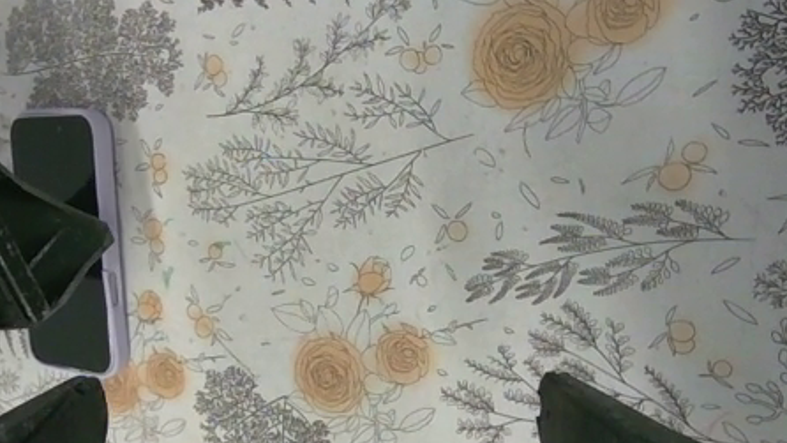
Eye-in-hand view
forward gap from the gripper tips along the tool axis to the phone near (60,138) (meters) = 0.25
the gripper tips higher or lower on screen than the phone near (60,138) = lower
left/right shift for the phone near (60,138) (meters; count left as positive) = 0.14
